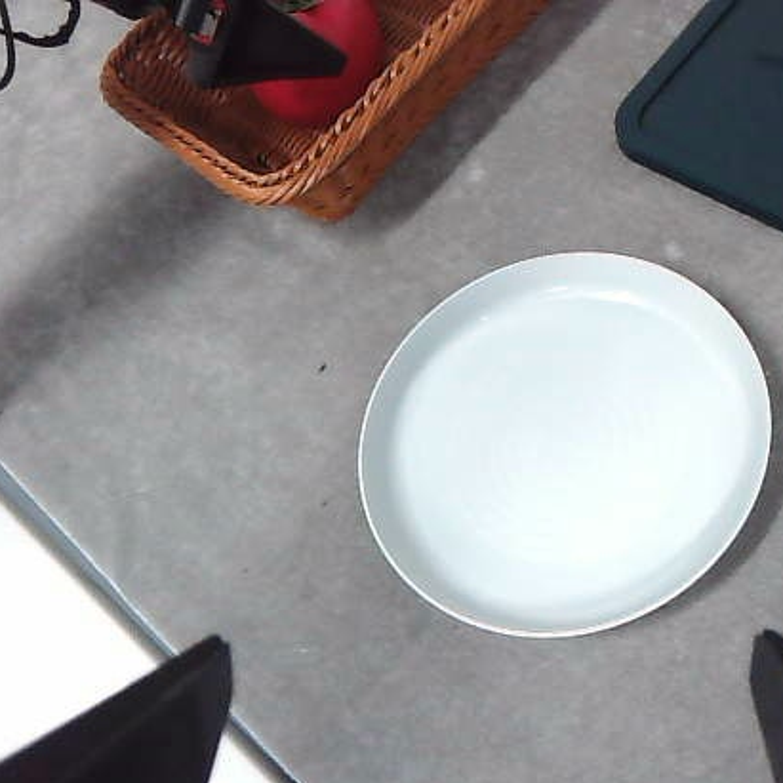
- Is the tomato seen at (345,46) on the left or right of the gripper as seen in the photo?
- Left!
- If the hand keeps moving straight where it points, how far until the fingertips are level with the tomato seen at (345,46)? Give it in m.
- 0.411 m or so.
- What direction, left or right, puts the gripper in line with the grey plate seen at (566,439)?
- Right, no doubt.
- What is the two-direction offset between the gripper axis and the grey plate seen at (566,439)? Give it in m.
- The gripper should go 0.034 m right and 0.063 m down.
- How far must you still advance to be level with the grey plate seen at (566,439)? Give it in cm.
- 26.5 cm in the pointing direction.
